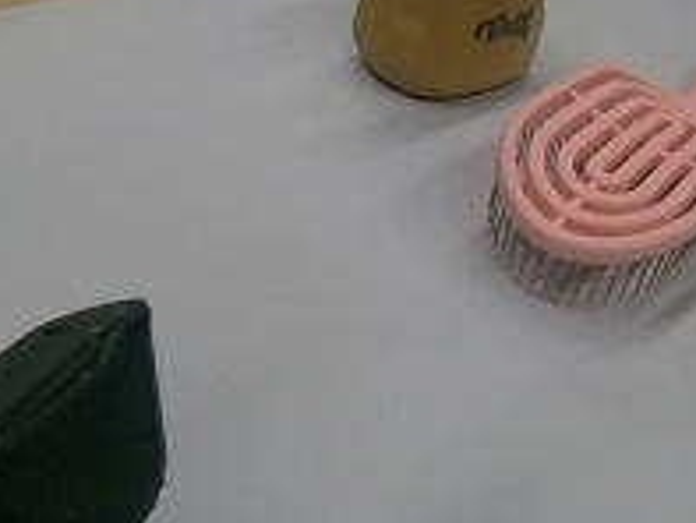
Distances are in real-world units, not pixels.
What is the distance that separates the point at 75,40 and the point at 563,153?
0.754ft

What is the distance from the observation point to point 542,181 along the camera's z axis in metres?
0.234

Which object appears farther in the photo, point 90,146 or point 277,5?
point 277,5

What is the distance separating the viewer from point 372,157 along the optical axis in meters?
0.297

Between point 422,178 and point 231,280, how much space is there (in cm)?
8.7

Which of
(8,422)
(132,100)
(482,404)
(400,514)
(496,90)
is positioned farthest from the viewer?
(496,90)

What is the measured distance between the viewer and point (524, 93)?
13.61 inches

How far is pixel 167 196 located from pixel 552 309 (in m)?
0.135

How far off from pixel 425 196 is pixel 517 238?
0.048m

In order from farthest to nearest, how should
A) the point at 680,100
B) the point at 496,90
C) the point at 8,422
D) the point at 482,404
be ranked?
the point at 496,90 → the point at 680,100 → the point at 482,404 → the point at 8,422

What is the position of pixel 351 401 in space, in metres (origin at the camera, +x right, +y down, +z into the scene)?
(0.002, 0.037, 0.203)

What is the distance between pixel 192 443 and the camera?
0.192 metres

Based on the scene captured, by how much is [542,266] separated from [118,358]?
0.583 ft

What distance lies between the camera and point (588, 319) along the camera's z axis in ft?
0.758

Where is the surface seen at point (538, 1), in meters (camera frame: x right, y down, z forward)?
(0.084, -0.113, 0.328)

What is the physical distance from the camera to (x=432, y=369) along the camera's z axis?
21.3 cm

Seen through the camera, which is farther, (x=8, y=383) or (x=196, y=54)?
(x=196, y=54)

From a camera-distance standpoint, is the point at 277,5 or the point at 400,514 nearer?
the point at 400,514

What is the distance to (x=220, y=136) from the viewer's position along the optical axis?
30.2 cm

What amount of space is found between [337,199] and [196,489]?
0.122 m

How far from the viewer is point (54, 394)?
0.071m

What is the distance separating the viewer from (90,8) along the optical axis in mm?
387

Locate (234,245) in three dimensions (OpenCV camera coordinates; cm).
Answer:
(-3.5, -0.5, 25.1)
